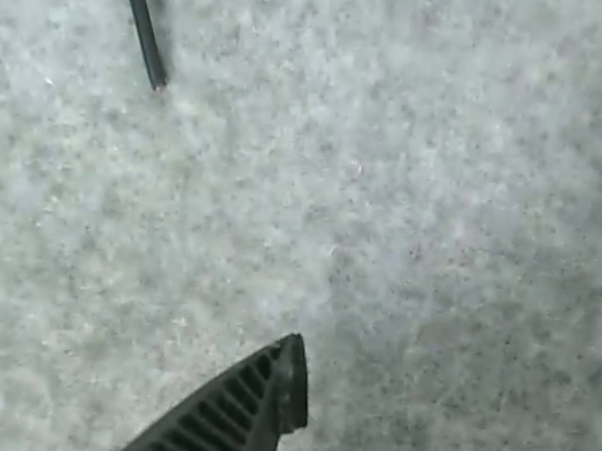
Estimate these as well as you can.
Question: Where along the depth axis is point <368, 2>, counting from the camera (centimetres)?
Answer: roughly 14.5 centimetres

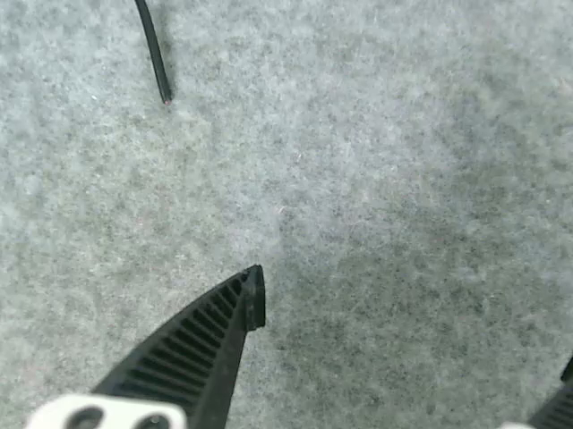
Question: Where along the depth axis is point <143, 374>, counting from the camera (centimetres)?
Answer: roughly 7.7 centimetres

